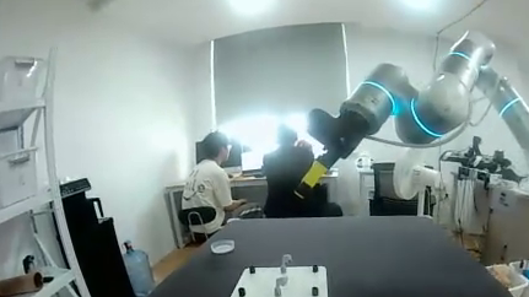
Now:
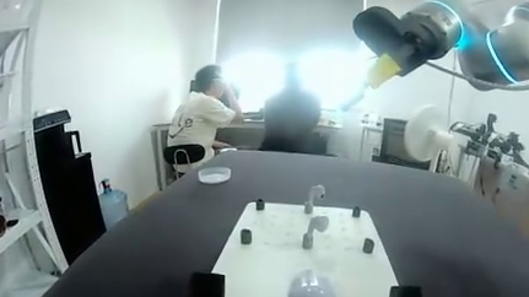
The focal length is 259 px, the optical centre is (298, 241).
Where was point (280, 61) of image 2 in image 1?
[274, 118]
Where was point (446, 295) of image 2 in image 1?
out of view
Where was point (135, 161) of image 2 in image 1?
[152, 222]
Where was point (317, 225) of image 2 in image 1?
[280, 282]
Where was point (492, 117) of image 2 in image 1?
[477, 139]
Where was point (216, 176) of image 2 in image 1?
[224, 246]
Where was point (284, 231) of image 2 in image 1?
[266, 286]
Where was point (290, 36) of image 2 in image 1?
[281, 91]
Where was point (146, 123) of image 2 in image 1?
[159, 185]
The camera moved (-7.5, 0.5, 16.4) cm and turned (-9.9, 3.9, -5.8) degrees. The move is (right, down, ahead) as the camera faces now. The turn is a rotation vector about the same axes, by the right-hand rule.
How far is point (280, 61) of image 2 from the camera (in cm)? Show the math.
In image 1: (274, 118)
Lens distortion: too large to triangulate
Depth ≈ 220.5 cm
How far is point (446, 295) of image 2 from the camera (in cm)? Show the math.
In image 1: out of view, so can't triangulate
Depth ≈ 20.2 cm
